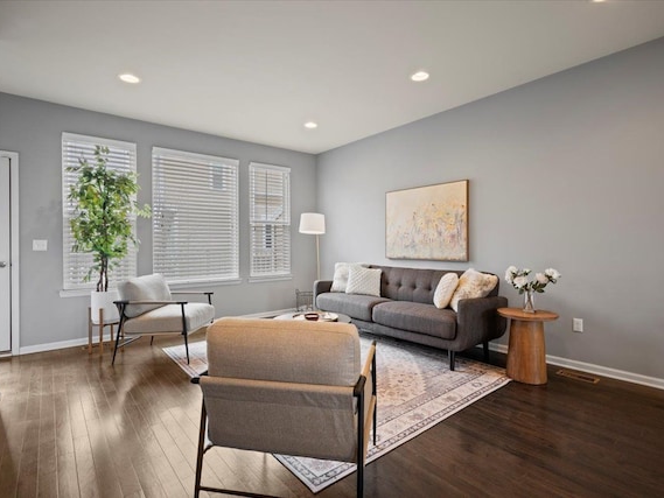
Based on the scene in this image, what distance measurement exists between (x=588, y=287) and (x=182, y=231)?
4.79m

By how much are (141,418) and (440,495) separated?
1.95m

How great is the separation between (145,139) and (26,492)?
4.06 metres

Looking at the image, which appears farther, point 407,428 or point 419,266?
point 419,266

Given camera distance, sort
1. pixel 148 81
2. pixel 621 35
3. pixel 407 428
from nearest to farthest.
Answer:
pixel 407 428 → pixel 621 35 → pixel 148 81

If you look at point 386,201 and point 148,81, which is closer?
point 148,81

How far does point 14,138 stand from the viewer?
3772mm

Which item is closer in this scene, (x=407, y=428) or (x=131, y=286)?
(x=407, y=428)

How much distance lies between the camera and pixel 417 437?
2.16 meters

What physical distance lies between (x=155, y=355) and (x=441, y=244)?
3.53 meters

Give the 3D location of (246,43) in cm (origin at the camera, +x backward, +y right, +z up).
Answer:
(-285, -69, 165)

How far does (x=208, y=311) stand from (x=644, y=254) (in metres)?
4.17

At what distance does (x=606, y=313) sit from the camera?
3187mm

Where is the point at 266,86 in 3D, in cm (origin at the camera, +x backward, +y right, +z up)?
(-363, -67, 166)

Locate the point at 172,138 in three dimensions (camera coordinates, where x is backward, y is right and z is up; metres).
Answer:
(-4.84, -2.19, 1.52)

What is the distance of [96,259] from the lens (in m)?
3.93

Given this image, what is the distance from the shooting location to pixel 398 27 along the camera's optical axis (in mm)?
2651

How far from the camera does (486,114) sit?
4.01 meters

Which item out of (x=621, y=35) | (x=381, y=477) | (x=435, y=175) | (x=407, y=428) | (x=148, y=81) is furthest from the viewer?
(x=435, y=175)

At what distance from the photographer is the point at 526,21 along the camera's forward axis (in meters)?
2.60

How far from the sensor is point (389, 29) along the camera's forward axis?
8.79 ft

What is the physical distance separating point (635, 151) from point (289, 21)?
302cm

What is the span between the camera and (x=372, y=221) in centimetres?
538
